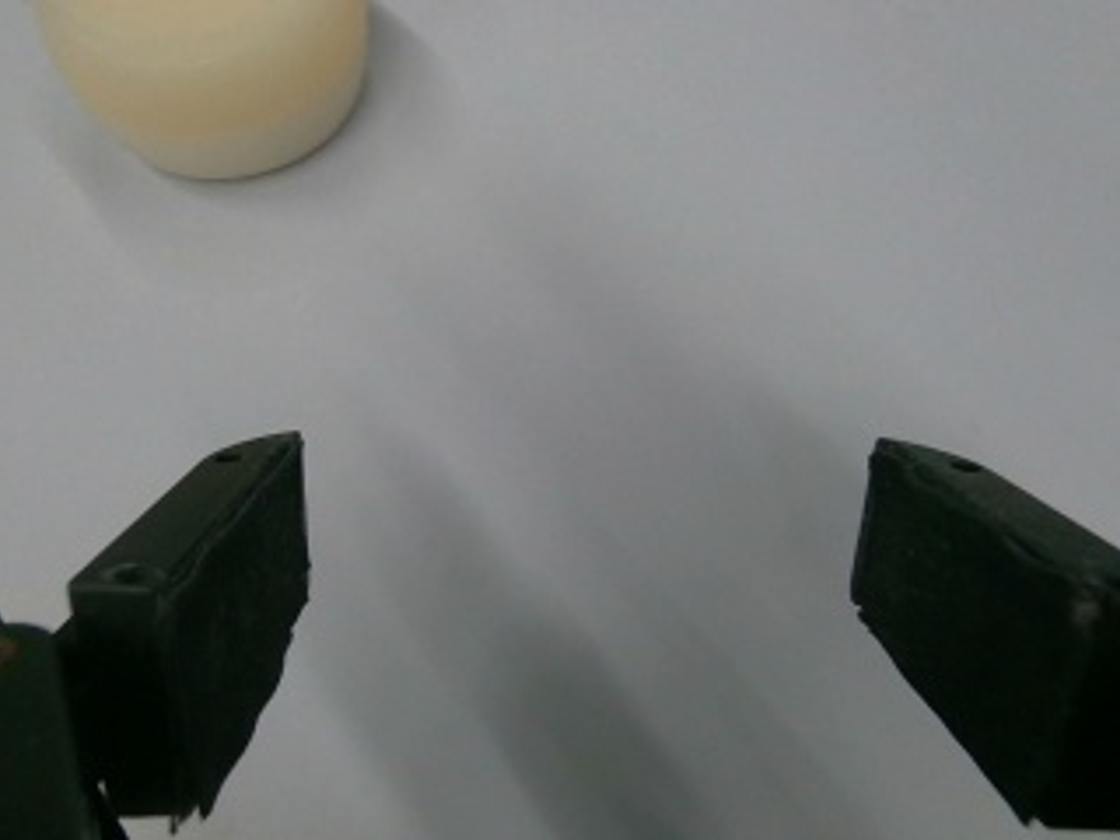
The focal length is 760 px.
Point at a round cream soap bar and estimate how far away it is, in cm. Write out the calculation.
Position in the image: (222, 78)
Endpoints: (75, 89), (358, 89)
Size in the image = 358 - 75 = 283 px
Actual size ≈ 5.7 cm
Distance = focal length · actual size / size in the image = 760 · 5.7 / 283 = 15.3 cm
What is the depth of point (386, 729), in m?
0.133
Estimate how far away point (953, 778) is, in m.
0.127
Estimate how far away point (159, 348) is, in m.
0.161
